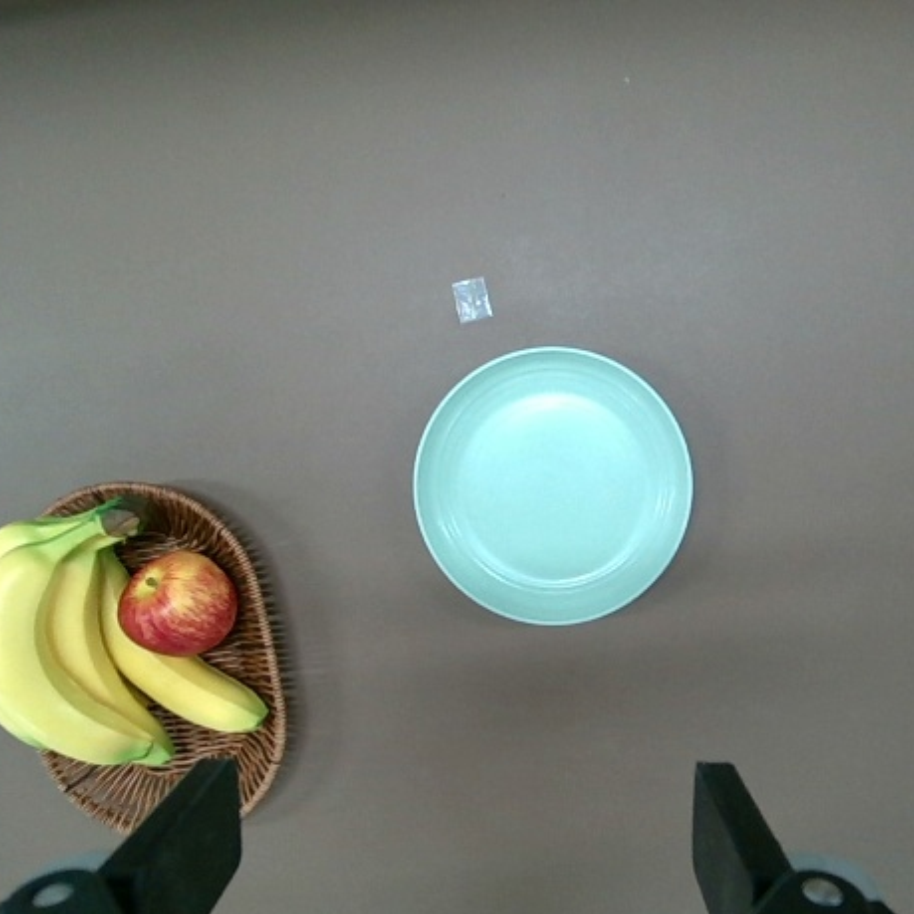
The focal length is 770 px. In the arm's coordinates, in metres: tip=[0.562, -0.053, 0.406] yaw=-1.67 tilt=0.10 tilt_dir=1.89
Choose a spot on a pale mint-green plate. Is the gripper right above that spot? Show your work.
Pale mint-green plate: pixel (554, 472)
Where the gripper would land: (554, 500)
Offset right in the picture ≈ 0.001 m
Offset up in the picture ≈ 0.020 m
Picture right, in the arm's axes = (cos(yaw), sin(yaw)) = (cos(-1.67), sin(-1.67)) = (-0.099, -0.995)
Picture up, in the arm's axes = (-sin(yaw), cos(yaw)) = (0.995, -0.099)
Move = offset right * picture right + offset up * picture up = 0.001 * (-0.099, -0.995) + 0.020 * (0.995, -0.099) = (0.020, -0.003) m
Target = tip + move = (0.562, -0.053) + (0.020, -0.003) = (0.582, -0.056) m
Distance to move = sqrt(0.020^2 + (-0.003)^2) = 0.02022 m
Lined up (within 0.02 m)? 0.02022 >= 0.02, so no
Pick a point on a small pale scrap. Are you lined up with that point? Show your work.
Small pale scrap: pixel (468, 293)
Where the gripper would land: (554, 500)
Offset right in the picture ≈ -0.060 m
Offset up in the picture ≈ 0.151 m
Picture right, in the arm's axes = (cos(yaw), sin(yaw)) = (cos(-1.67), sin(-1.67)) = (-0.099, -0.995)
Picture up, in the arm's axes = (-sin(yaw), cos(yaw)) = (0.995, -0.099)
Move = offset right * picture right + offset up * picture up = -0.060 * (-0.099, -0.995) + 0.151 * (0.995, -0.099) = (0.156, 0.045) m
Target = tip + move = (0.562, -0.053) + (0.156, 0.045) = (0.718, -0.008) m
Distance to move = sqrt(0.156^2 + 0.045^2) = 0.162 m
Lined up (within 0.02 m)? 0.162 >= 0.02, so no
